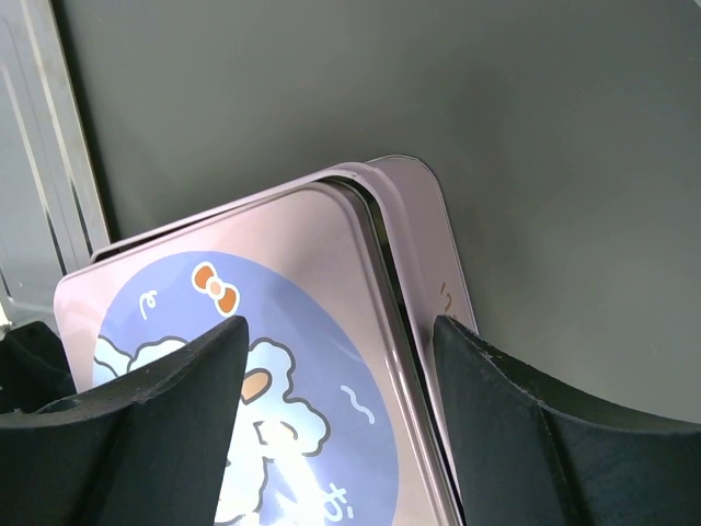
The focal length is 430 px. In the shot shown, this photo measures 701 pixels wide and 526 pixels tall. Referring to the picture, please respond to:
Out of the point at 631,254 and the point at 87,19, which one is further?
the point at 87,19

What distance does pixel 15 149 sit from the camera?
12.86 inches

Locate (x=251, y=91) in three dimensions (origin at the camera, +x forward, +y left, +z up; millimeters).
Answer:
(216, 50, 88)

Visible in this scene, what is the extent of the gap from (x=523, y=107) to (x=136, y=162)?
0.746 ft

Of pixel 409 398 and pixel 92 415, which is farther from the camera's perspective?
pixel 409 398

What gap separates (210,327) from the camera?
17.5 cm

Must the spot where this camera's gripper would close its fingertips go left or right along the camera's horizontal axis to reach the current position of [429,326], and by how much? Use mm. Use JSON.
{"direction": "right", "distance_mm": 31}

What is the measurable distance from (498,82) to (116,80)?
0.223 m

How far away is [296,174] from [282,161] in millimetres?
10

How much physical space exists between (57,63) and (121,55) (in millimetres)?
59

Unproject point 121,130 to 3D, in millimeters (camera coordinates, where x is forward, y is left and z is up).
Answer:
(267, 144, 85)

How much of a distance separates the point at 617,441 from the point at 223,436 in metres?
0.099

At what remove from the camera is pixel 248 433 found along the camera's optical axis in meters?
0.180

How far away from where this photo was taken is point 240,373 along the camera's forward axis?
13.4cm

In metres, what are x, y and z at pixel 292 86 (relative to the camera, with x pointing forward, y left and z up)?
(0.205, 0.027, 0.086)

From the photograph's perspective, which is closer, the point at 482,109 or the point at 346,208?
the point at 346,208

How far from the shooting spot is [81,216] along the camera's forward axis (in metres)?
0.311

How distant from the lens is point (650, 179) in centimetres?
15.2

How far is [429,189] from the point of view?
0.589 ft

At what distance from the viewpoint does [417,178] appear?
0.573ft

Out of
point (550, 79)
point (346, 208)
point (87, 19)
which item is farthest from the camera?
point (87, 19)

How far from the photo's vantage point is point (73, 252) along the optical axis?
1.083 ft

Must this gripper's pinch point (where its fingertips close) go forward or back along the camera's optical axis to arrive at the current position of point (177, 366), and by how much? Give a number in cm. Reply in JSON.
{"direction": "back", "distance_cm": 5.3}

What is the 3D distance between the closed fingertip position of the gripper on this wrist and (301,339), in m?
0.017

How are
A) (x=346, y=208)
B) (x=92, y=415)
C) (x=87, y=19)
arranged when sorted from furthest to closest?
1. (x=87, y=19)
2. (x=346, y=208)
3. (x=92, y=415)

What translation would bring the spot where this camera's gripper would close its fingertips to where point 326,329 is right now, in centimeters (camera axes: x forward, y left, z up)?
(0.1, 0.4, -0.2)

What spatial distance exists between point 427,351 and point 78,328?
0.588 ft
